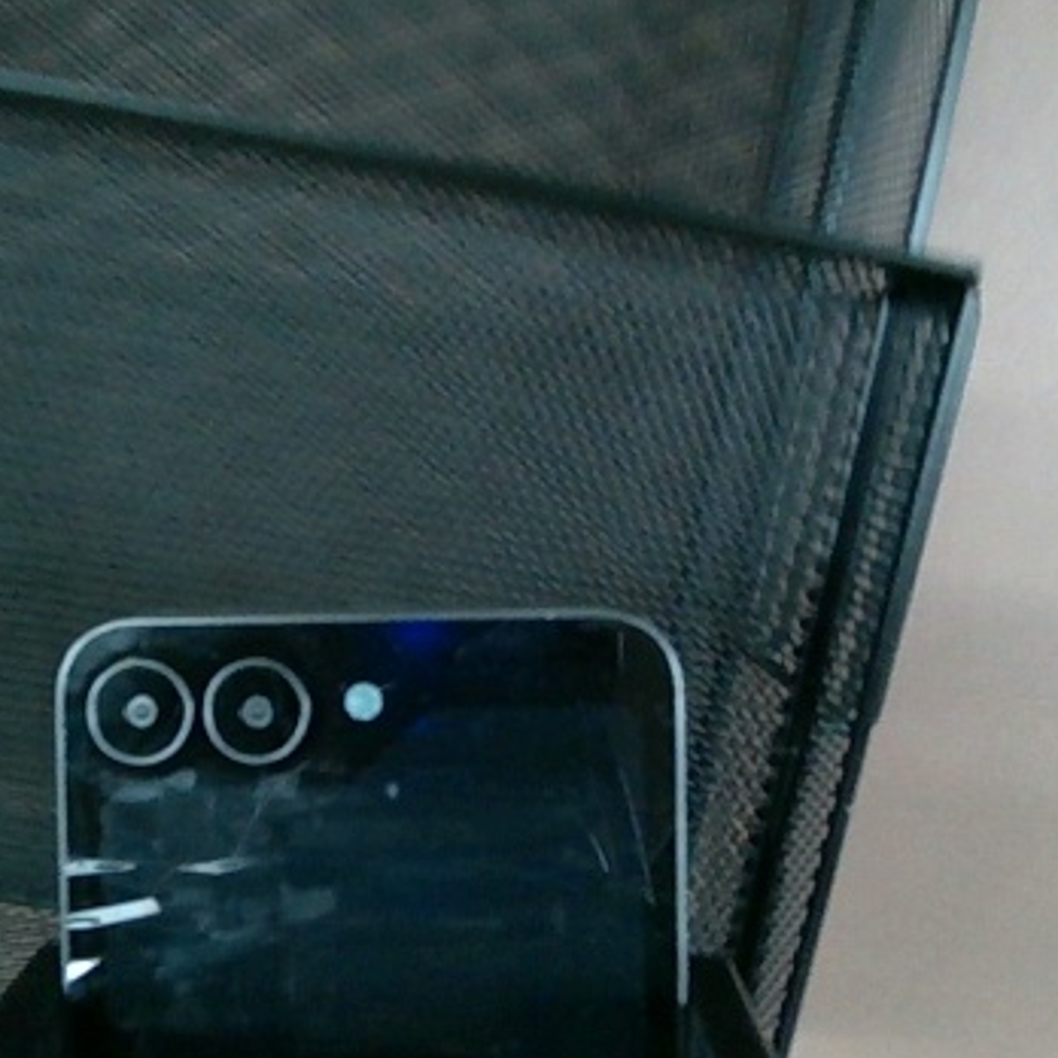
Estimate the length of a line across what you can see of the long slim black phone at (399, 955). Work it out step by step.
Actual size ≈ 7.9 cm
Opposite edges: (65, 960), (682, 952)
Size in pixels = √((682 − 65)² + (960 − 952)²) = 617 px
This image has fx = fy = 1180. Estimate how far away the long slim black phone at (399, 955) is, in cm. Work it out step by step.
Depth = focal length × actual size ÷ size in pixels = 1180 × 7.9 ÷ 617 = 15.1 cm
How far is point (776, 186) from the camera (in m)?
0.341
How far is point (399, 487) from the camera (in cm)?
35.1
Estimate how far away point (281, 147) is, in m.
0.200
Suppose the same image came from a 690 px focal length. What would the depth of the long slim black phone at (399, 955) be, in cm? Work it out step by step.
Depth = focal length × actual size ÷ size in pixels = 690 × 7.9 ÷ 617 = 8.8 cm
